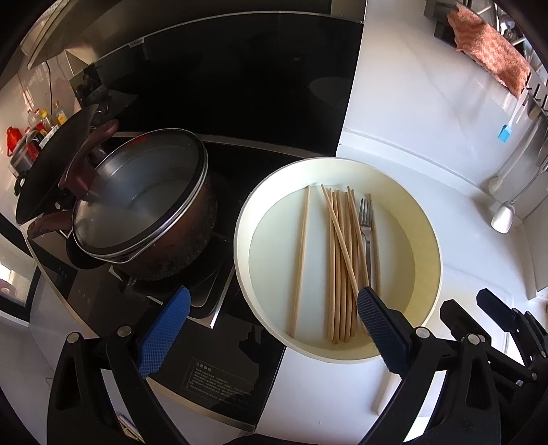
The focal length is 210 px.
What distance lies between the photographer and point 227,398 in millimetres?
211

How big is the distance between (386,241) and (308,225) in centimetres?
13.1

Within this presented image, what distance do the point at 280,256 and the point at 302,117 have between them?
10.18 inches

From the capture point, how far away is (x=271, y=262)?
0.284m

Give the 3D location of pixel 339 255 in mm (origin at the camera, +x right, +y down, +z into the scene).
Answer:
(92, 37, 284)

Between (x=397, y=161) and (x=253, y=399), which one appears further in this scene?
(x=397, y=161)

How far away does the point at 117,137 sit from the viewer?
51.9cm

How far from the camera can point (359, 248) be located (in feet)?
0.949

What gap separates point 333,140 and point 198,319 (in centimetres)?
39.1

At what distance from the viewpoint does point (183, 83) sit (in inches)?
13.33

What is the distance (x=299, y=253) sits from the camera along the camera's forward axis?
0.954 feet

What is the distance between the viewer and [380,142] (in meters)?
0.407

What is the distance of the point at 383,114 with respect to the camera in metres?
0.354

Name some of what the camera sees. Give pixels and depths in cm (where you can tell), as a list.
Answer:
- glass lid [137, 202]
- cream bowl [420, 233]: 27.6 cm
- cloth [490, 58]
- metal fork [365, 219]: 31.5 cm
- black cooktop [219, 342]: 25.2 cm

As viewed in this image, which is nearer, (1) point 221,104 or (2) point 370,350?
(2) point 370,350

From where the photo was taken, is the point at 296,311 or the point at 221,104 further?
the point at 221,104

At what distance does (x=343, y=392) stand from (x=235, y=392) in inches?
5.71

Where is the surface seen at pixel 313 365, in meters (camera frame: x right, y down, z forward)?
(0.053, 0.182, 0.234)
